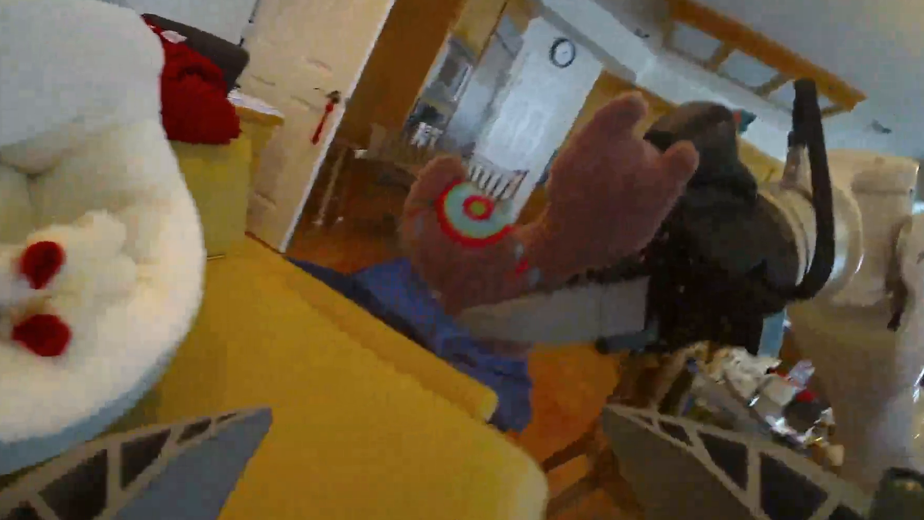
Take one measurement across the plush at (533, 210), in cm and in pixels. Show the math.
Real size ≈ 11.1 cm
Endpoints: (407, 252), (697, 156)
Size in pixels = √((697 − 407)² + (252 − 156)²) = 305 px
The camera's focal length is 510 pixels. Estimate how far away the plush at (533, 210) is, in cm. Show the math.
Distance = focal length × real size / size in pixels = 510 × 11.1 / 305 = 18.6 cm
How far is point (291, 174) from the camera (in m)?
2.682
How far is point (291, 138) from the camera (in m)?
2.661
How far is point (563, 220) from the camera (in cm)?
18.2
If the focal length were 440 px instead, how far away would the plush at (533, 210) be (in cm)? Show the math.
Distance = focal length × real size / size in pixels = 440 × 11.1 / 305 = 16.0 cm
